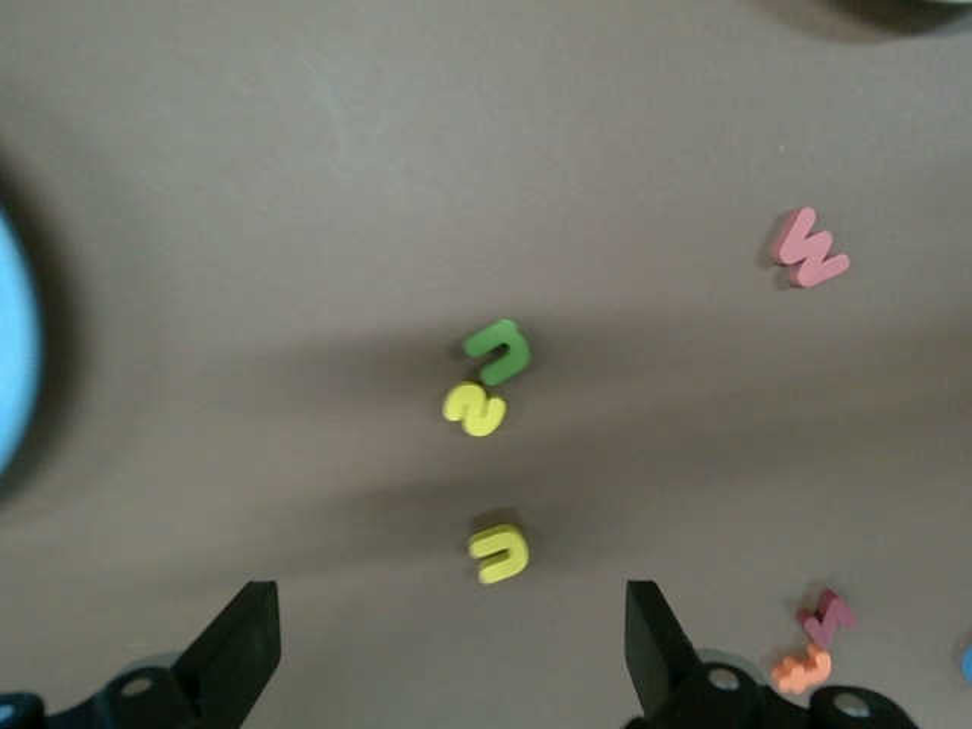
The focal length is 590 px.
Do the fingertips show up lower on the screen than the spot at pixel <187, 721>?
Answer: no
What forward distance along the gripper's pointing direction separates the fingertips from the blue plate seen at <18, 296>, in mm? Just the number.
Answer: 52
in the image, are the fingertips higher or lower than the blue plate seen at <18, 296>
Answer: lower
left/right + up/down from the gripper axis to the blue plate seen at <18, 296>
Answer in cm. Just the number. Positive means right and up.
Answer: [-15.9, 8.5]
